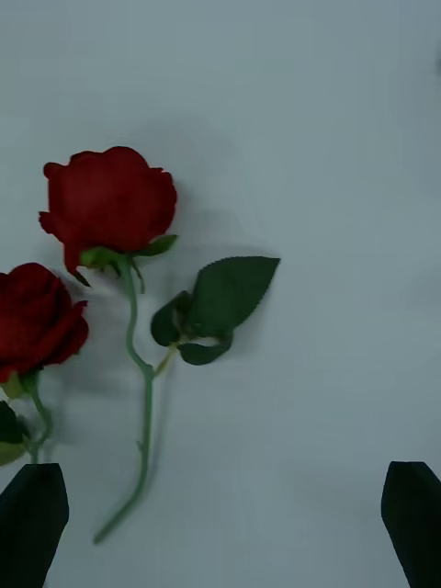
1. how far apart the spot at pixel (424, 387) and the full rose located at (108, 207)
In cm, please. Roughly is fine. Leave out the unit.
22
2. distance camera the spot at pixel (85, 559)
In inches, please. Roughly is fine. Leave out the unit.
12
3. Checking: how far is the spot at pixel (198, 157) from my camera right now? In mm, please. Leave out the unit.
247
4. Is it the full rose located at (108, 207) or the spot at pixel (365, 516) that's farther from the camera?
spot at pixel (365, 516)
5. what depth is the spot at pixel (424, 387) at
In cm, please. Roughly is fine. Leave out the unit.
22
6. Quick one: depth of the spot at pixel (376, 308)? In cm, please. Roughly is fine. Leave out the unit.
23
